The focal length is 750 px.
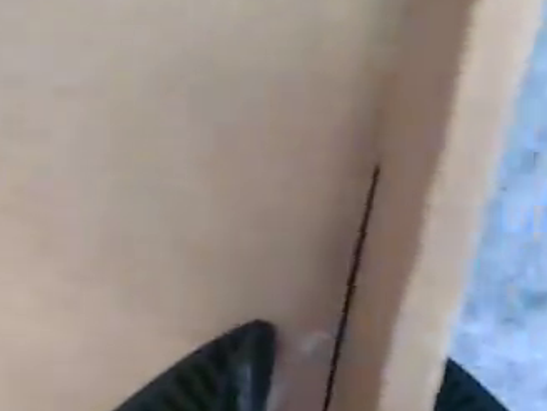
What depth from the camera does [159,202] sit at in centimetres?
11.3

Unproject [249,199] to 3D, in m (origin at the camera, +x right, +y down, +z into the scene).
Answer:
(-0.004, -0.001, 0.112)

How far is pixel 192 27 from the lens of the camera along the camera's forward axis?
0.335ft

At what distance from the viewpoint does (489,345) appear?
124mm

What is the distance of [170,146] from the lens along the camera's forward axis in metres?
0.109

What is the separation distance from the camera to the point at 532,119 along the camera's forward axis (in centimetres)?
10.8

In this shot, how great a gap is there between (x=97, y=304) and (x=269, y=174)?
0.036m

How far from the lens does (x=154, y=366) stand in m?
0.126

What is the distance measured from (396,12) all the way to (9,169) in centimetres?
6.0

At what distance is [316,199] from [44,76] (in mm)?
42

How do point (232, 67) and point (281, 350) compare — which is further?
point (281, 350)

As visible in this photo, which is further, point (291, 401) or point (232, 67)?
point (291, 401)

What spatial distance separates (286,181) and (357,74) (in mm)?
19

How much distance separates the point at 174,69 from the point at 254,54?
0.011 m

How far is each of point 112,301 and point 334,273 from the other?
0.035 meters

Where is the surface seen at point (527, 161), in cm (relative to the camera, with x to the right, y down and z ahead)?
(3.8, -0.7, 11.1)

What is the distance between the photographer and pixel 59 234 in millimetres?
118

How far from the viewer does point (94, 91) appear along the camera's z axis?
10.7cm

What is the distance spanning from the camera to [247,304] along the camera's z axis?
0.120 meters

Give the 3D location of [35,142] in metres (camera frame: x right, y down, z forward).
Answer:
(-0.034, -0.009, 0.111)
